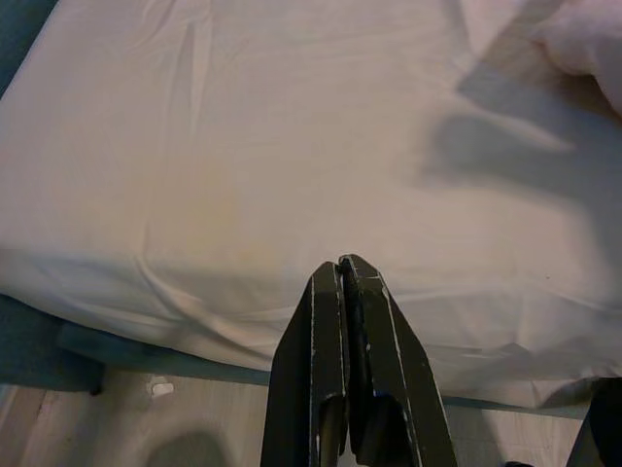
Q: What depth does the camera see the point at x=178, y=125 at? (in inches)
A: 11.7
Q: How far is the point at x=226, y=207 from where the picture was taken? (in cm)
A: 26.1
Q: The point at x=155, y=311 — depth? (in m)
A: 0.262
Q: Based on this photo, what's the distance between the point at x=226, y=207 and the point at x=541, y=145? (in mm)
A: 214
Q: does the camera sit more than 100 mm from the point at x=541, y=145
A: Yes
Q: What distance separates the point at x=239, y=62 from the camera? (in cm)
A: 32.8
